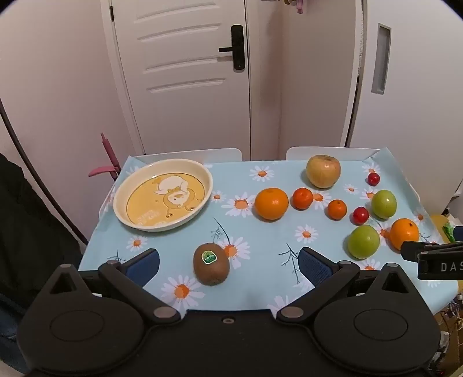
Depth check: is the kiwi closer to or farther from the camera than the yellow oval dish near column 166, row 192 is? Answer closer or farther.
closer
Toward the orange near column 270, row 203: must the yellow oval dish near column 166, row 192 shift left or right in the frame?
right
Is the 7 cm finger gap wide enough to fit the orange near column 270, row 203? Return a boolean.
true
To move the orange near column 270, row 203 onto the spot where the kiwi near column 211, row 265 is, which way and how far in camera left/right, up/down and forward/back?
left: 9 cm, down: 8 cm, back: 7 cm
Does the kiwi need to move down or up in the image so that it reaches the yellow oval dish near column 166, row 192?
up
